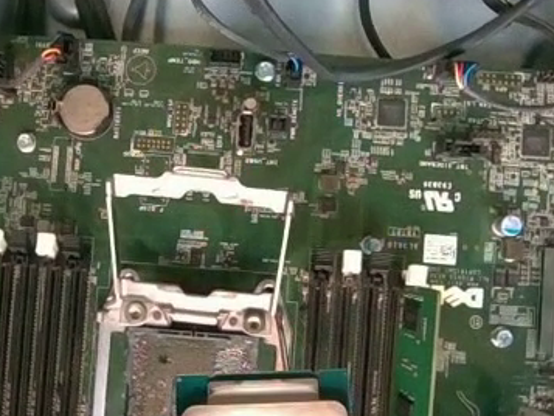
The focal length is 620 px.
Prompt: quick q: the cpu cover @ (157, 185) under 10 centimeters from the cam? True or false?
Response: false

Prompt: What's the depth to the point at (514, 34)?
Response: The estimated depth of the point at (514, 34) from the camera is 26.7 centimeters.

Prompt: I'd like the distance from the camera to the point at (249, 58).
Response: The estimated depth of the point at (249, 58) from the camera is 24.9 centimeters.

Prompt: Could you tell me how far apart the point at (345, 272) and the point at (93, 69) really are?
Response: The segment joining the point at (345, 272) and the point at (93, 69) has a length of 12.9 centimeters.

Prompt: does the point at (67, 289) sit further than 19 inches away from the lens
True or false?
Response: false

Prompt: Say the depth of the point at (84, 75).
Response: The point at (84, 75) is at a depth of 24.5 centimeters.

